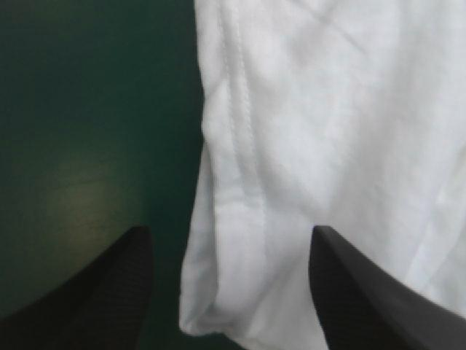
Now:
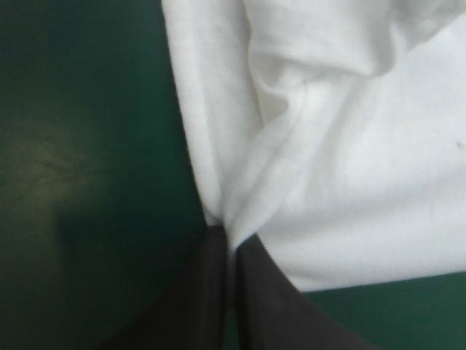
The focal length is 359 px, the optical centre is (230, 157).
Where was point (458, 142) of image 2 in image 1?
out of view
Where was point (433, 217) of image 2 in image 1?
out of view
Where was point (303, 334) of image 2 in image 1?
on the gripper
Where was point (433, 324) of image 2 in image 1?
out of view
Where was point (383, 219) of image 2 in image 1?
out of view
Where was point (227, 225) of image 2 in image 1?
moved
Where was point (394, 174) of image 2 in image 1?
out of view
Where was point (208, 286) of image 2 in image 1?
on the gripper
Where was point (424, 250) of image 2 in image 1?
out of view
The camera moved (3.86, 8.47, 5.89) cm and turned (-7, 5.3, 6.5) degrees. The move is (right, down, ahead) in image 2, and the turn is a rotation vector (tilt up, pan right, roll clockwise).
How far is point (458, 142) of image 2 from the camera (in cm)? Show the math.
Match in image 1: out of view, so can't triangulate
Estimated depth ≈ 11.6 cm
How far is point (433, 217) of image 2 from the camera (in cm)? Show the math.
Match in image 1: out of view, so can't triangulate
Estimated depth ≈ 11.8 cm
